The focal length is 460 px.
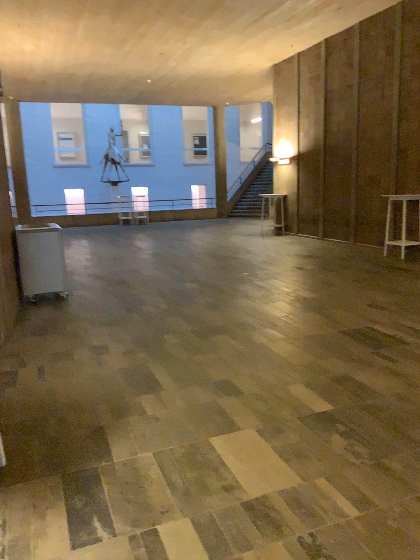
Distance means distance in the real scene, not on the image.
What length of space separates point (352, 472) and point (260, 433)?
604 millimetres

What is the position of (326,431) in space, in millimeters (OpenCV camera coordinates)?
(720, 968, 2863)

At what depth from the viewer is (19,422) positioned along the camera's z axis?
309 centimetres

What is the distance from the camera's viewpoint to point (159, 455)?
2674 millimetres

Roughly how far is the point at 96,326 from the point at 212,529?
3176 mm

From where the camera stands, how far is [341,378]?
3.62 metres

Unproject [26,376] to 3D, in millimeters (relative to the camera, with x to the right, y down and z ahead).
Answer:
(-1508, 844, 3832)

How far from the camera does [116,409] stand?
10.6ft

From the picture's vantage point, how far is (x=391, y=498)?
225 cm

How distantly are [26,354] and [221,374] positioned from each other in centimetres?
186

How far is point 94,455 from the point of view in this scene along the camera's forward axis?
2.69 meters

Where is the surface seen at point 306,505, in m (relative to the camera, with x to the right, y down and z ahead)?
(0.46, 1.10, 2.21)

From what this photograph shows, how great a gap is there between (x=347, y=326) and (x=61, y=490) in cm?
340

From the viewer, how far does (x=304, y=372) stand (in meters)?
3.77

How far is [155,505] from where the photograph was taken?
2.25 metres

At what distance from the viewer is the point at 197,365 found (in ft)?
13.0
